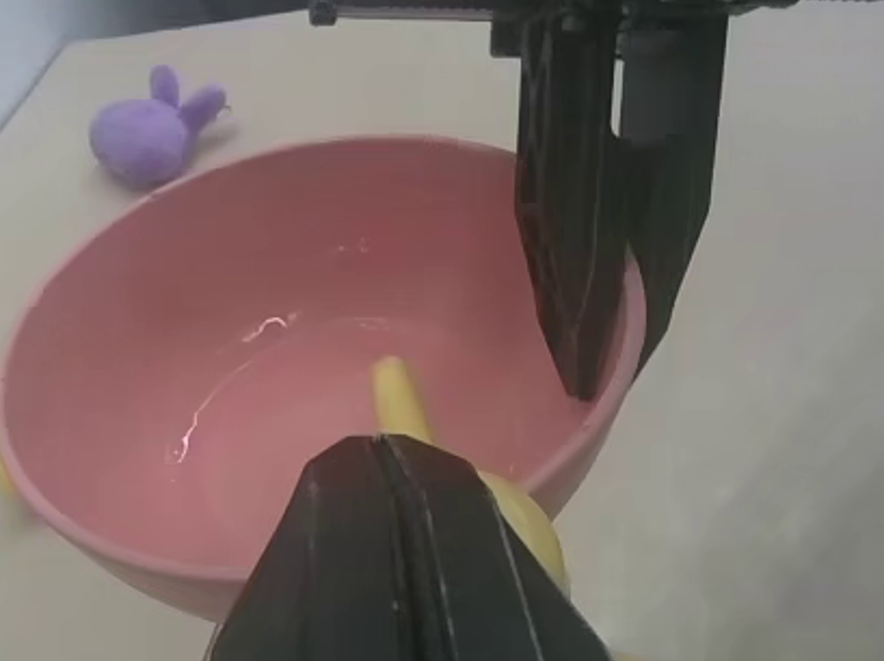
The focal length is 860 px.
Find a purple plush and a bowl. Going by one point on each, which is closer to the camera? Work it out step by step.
Purple plush: at (139, 139), depth ≈ 57.0 cm
Bowl: at (197, 351), depth ≈ 22.9 cm
Depths: 22.9 < 57.0
Closer: bowl
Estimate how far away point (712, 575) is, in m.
0.29
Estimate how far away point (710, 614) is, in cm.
28.7
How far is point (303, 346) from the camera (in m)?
0.23
